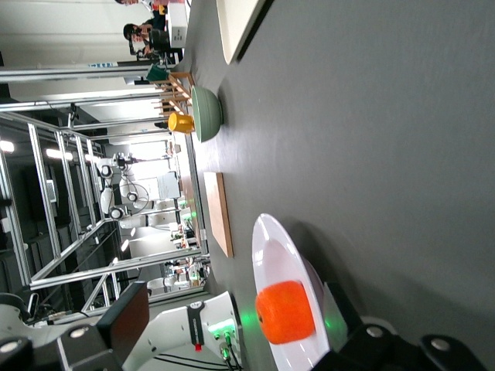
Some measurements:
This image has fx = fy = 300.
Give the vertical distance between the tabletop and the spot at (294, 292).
Measured up from the tabletop, the spot at (294, 292) is at 2 cm.
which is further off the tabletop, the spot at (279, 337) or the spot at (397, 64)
Of the spot at (279, 337) and the spot at (397, 64), the spot at (279, 337) is higher.
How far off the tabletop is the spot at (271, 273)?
Relative to the tabletop, the height of the spot at (271, 273) is 2 cm.
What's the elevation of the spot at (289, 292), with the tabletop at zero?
Relative to the tabletop, the height of the spot at (289, 292) is 3 cm.
